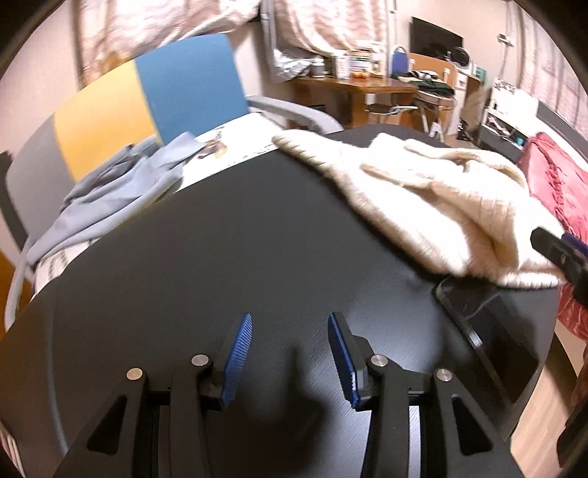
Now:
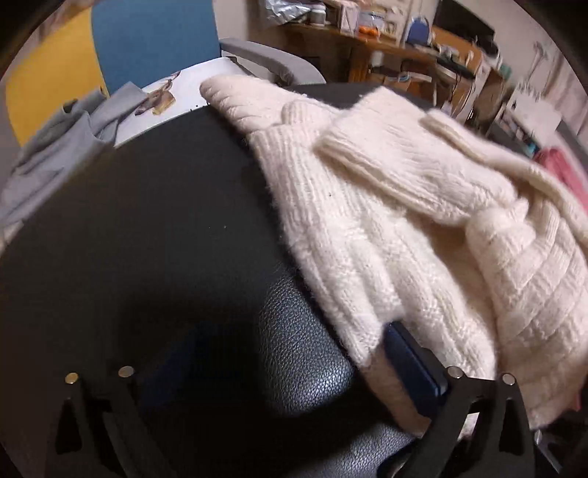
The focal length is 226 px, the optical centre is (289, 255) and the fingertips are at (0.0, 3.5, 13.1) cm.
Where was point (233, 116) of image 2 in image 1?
[306, 156]
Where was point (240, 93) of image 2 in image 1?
[306, 143]
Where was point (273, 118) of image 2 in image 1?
[335, 156]
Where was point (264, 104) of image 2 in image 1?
[325, 150]
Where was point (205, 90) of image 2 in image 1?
[277, 141]
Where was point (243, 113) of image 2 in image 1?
[315, 155]
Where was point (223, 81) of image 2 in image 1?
[291, 135]
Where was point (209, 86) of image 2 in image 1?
[280, 138]
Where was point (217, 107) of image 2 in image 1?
[289, 151]
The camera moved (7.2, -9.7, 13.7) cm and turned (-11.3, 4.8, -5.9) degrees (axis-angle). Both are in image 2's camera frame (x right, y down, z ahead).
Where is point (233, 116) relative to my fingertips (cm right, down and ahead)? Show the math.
Same point in image 1: (306, 156)
Lens distortion: too large to triangulate
Depth by eye ≈ 15.9 cm
Right of the camera ≈ -4.7 cm
Down from the camera ≈ -11.7 cm
Offset = (right, down, depth) - fingertips = (-4.7, -11.7, 15.9) - (0.0, 3.5, 13.1) = (-4.7, -15.2, 2.8) cm
Between the fingers? no
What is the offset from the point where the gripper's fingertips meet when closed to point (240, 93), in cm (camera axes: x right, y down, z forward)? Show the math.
Same point in image 1: (306, 143)
Lens distortion: too large to triangulate
Depth by eye ≈ 16.6 cm
Right of the camera ≈ -4.5 cm
Down from the camera ≈ -15.0 cm
Offset = (right, down, depth) - fingertips = (-4.5, -15.0, 16.6) - (0.0, 3.5, 13.1) = (-4.5, -18.5, 3.5) cm
Between the fingers? no
